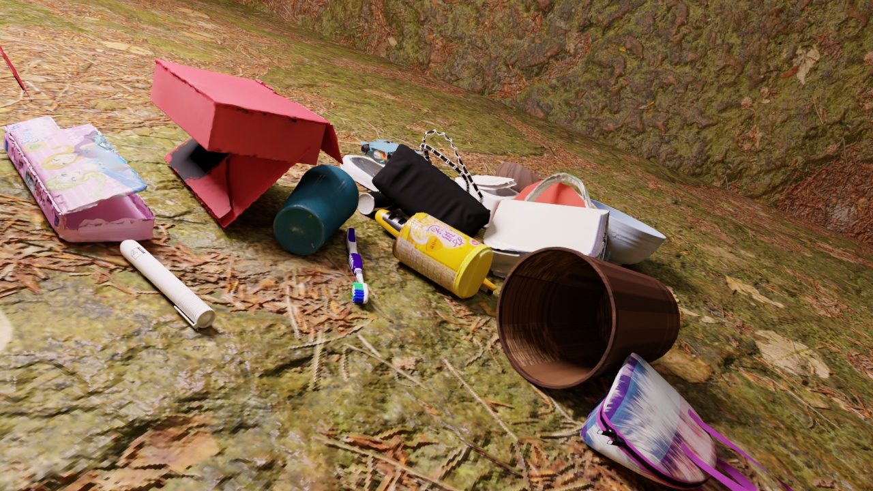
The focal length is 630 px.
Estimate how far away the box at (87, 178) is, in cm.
63.1
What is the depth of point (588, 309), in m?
0.58
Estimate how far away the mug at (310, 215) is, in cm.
72.4
